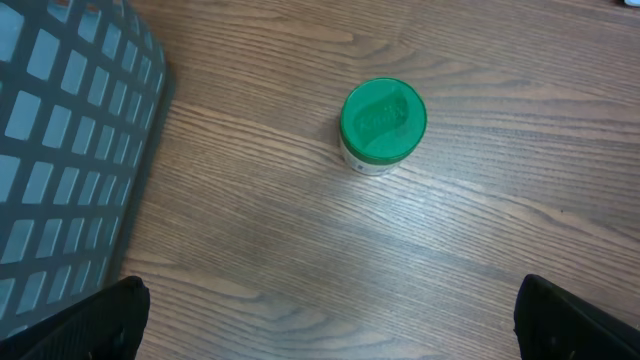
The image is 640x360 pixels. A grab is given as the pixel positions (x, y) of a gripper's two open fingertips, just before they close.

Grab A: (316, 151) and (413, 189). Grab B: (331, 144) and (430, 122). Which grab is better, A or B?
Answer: B

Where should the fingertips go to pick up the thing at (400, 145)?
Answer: [[331, 113], [428, 148]]

